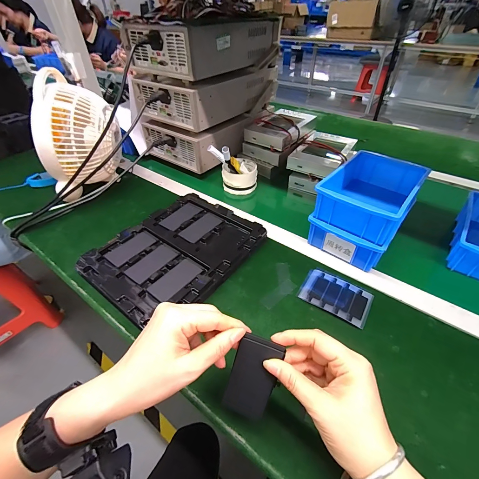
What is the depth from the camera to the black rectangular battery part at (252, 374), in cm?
26.3
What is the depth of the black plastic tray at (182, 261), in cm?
47.9
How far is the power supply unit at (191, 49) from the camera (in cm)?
64.2
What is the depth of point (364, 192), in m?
0.445
